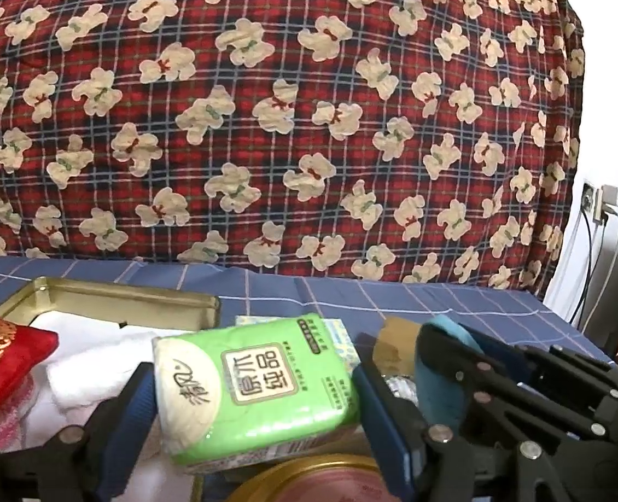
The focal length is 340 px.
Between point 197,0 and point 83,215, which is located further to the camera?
point 83,215

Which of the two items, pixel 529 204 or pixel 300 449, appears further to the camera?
pixel 529 204

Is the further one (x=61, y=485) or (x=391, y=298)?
(x=391, y=298)

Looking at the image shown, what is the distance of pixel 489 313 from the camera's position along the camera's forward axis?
1.651 ft

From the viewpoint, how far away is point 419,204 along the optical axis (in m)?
0.55

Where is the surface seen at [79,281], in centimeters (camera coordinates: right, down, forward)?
(-22.5, 2.7, 27.2)

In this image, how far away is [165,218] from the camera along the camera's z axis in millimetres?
442

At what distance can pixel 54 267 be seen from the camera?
0.39 m

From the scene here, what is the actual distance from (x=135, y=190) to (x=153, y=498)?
0.39 metres

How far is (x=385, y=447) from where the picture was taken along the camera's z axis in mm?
81

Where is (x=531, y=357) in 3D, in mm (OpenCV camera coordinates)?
(116, 49, 136)

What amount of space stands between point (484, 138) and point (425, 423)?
1.947 feet

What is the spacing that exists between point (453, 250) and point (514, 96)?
334mm

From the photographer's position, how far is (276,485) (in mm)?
118

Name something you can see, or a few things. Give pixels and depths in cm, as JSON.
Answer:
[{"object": "gold tin tray", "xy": [126, 293], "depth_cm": 28.0}, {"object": "white towel", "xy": [91, 369], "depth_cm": 15.6}, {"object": "green tissue pack", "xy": [252, 391], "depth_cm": 9.9}]

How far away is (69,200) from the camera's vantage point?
1.278 ft

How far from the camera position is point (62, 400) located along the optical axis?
0.14 meters
